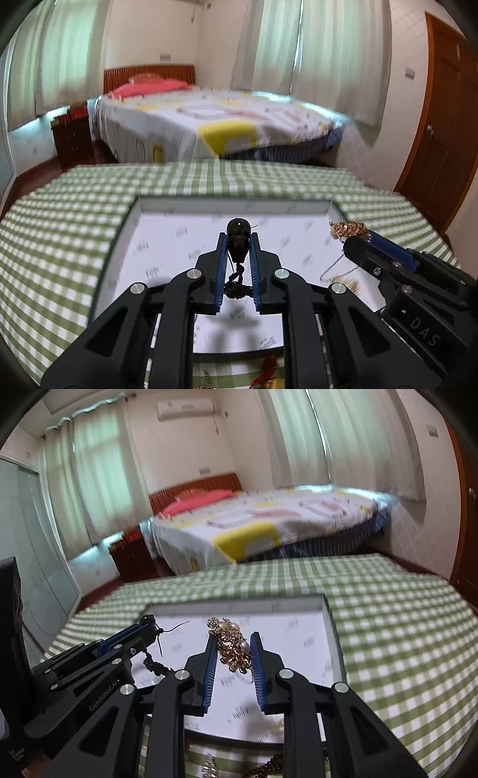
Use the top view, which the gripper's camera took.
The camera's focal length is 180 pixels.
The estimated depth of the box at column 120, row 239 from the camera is 8in.
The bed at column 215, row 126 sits 19in from the camera.
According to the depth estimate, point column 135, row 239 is 9in from the camera.
